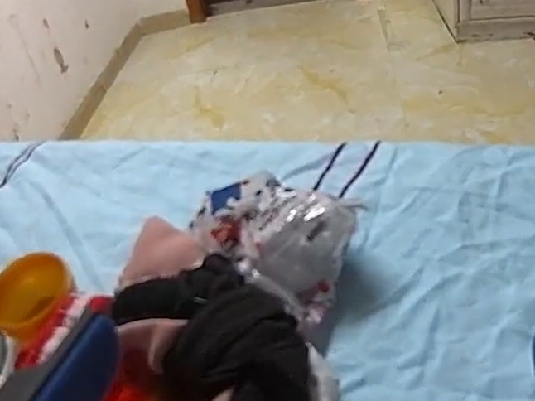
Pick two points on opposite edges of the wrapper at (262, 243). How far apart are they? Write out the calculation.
Real size ≈ 5.6 cm
Edge pixels: (191, 219), (341, 270)
Apparent size = √((341 - 191)² + (270 - 219)²) = 158 px
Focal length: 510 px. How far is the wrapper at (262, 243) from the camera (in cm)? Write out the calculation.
Depth = focal length · real size / apparent size = 510 · 5.6 / 158 = 18.1 cm
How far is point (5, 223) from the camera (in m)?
0.246
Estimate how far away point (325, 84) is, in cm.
176.9
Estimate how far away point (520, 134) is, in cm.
141.8
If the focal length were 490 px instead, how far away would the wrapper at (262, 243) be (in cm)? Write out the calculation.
Depth = focal length · real size / apparent size = 490 · 5.6 / 158 = 17.4 cm
